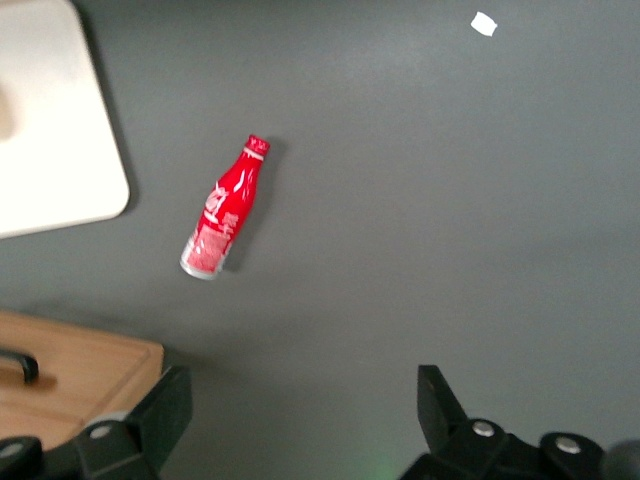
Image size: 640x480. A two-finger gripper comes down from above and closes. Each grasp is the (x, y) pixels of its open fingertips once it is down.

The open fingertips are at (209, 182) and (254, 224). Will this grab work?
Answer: Yes

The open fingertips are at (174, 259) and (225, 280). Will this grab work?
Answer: No

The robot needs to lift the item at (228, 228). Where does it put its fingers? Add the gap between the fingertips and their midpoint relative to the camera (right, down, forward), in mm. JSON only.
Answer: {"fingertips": [[203, 195], [254, 221]], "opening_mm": 72, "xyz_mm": [-121, -41, 492]}

